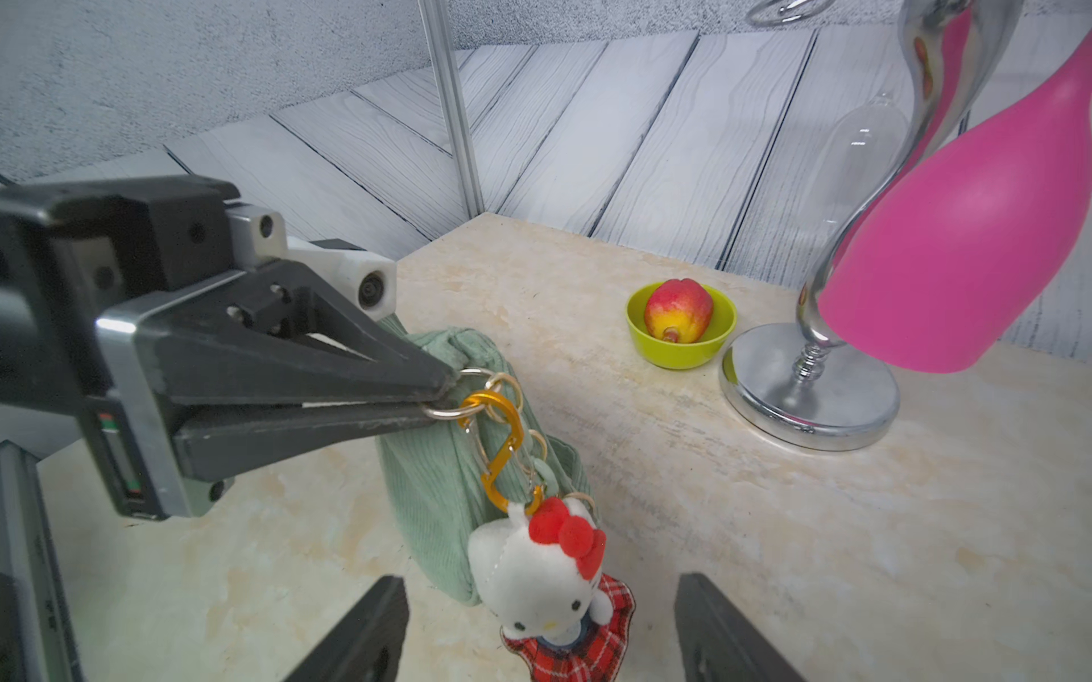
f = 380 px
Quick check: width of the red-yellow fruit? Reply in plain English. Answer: Measured across, the red-yellow fruit comes to 6.2 cm.
